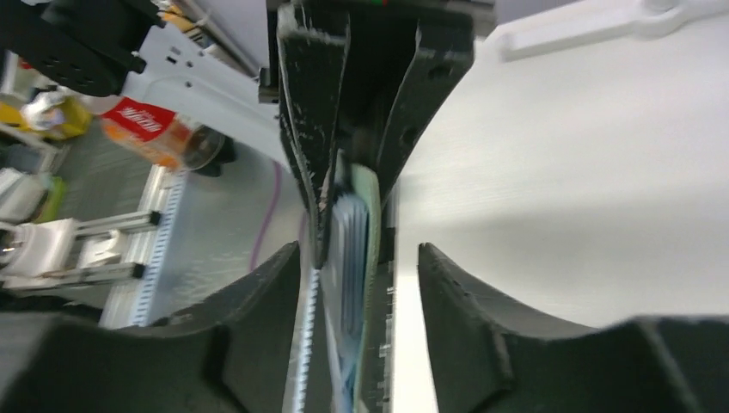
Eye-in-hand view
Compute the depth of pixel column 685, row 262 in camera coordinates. Roughly 35.7 centimeters.
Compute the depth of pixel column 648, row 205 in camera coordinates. Roughly 38.9 centimeters.
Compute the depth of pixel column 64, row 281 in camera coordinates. Roughly 74.9 centimeters.
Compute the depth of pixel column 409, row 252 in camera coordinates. Roughly 48.9 centimeters.
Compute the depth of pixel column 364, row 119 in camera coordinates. Roughly 15.2 centimeters.
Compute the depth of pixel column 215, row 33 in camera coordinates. Roughly 63.9 centimeters.
